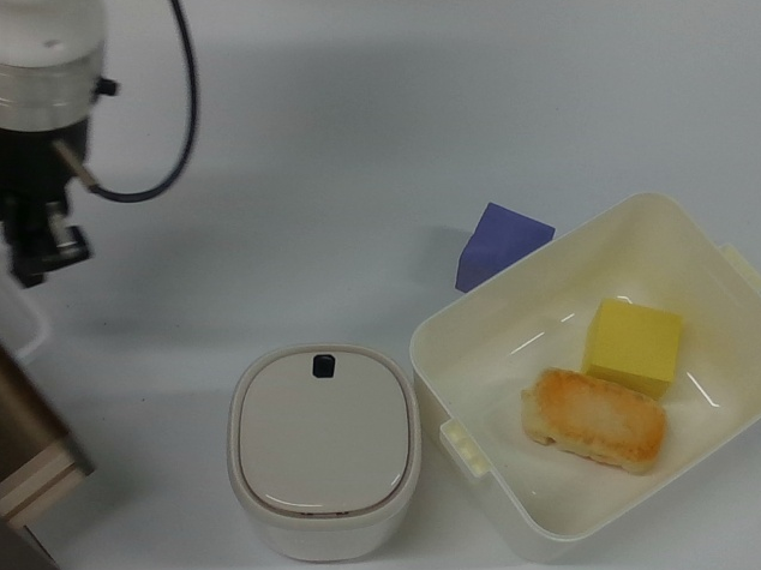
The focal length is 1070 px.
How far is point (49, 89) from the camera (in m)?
0.58
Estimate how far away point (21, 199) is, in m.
0.67
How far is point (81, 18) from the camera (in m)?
0.56
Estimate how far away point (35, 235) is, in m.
0.71
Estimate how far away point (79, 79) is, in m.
0.59
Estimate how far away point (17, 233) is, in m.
0.69
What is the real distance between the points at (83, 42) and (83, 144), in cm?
9.0
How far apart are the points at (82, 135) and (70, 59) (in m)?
0.07
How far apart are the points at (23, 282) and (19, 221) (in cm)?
8.1
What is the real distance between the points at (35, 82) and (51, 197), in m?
0.10
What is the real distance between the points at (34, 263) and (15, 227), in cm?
2.8
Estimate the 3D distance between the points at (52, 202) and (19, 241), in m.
0.06
